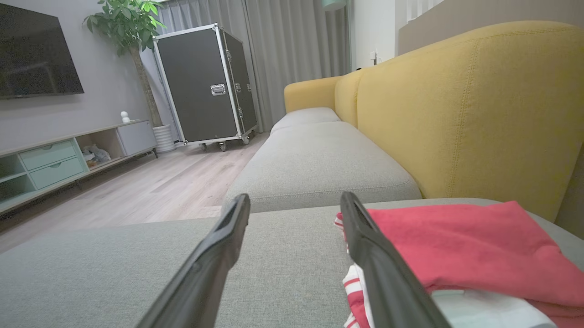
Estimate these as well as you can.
Q1. depth from camera for the yellow backrest at x=460, y=110
Give it in feet. Just the number.
A1. 1.5

Q2. How far off is the low cabinet at x=59, y=160 from whoever took this picture, in feet? Just the number.
A2. 5.6

Q3. Determine whether the spot at x=525, y=236 is positioned at a distance of less than 0.4 feet from the camera. Return a boolean.
A3. false

Q4. Depth-wise, the spot at x=150, y=201 or the spot at x=264, y=182: which comes first?
A4. spot at x=264, y=182

Q5. how far away is the spot at x=147, y=98 from the camera in this shot
Give it in feet. Just the number.
A5. 9.6

Q6. At what distance from the camera does the spot at x=320, y=101 appear, in feet? Just the number.
A6. 8.6

Q7. Work out how far the yellow backrest at x=460, y=110 is from the low cabinet at x=59, y=160. Give it in feet. Just the number.
A7. 8.3

